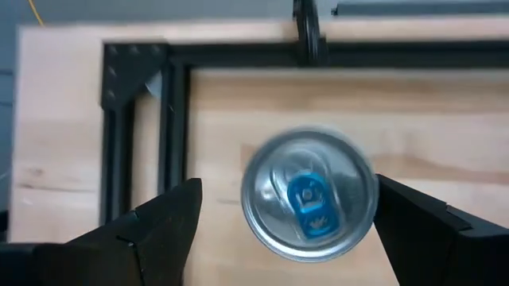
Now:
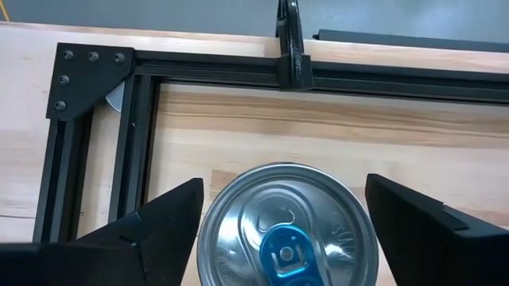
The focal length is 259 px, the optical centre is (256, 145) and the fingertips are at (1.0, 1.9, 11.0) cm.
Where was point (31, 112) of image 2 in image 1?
[84, 104]
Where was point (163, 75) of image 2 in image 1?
[193, 63]
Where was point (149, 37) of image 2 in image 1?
[178, 30]
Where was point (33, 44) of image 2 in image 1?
[81, 44]
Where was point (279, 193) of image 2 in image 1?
[300, 151]
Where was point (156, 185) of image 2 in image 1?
[194, 160]
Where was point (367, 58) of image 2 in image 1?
[381, 33]
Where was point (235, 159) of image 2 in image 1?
[261, 132]
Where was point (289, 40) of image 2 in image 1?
[305, 24]
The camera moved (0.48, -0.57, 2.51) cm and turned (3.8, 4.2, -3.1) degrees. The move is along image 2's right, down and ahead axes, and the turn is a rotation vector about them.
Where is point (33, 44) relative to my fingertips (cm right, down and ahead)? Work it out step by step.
In image 1: (81, 44)
Lens distortion: small
With the camera's turn undone = (81, 44) rotated by (-3.8, -4.2, 3.1) degrees = (62, 49)
Parallax in x = 62 - 33 = 29 px
Pixels from centre = 62 - 256 = -194 px
Depth = (focal length * move right - pixels from centre * move ahead) / parallax = (259 * 0.48 - (-194) * 2.51) / 29 = (124.32 - (-486.94)) / 29 = 611.26 / 29 = 21.1 cm
Right of the camera: about -18.4 cm
Down from the camera: about -8.3 cm
Offset = (right, down, depth) - fingertips = (-18.4, -8.3, 21.1) - (1.0, 1.9, 11.0) = (-19.4, -10.2, 10.1) cm
Would closing now pinch that exact spot? no
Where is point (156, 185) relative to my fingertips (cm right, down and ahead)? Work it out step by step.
In image 1: (194, 160)
Lens distortion: small
With the camera's turn undone = (194, 160) rotated by (-3.8, -4.2, 3.1) degrees = (172, 174)
Parallax in x = 172 - 156 = 16 px
Pixels from centre = 172 - 256 = -84 px
Depth = (focal length * move right - pixels from centre * move ahead) / parallax = (259 * 0.48 - (-84) * 2.51) / 16 = (124.32 - (-210.84)) / 16 = 335.16 / 16 = 20.9 cm
Right of the camera = (x - centre x) * depth / focal length = (156 - 256) * 20.9 / 259 = -8.1 cm
Down from the camera = (y - centre y) * depth / focal length = (185 - 145) * 20.9 / 259 = 3.2 cm
Offset = (right, down, depth) - fingertips = (-8.1, 3.2, 20.9) - (1.0, 1.9, 11.0) = (-9.1, 1.3, 9.9) cm
Would closing now pinch that exact spot? no
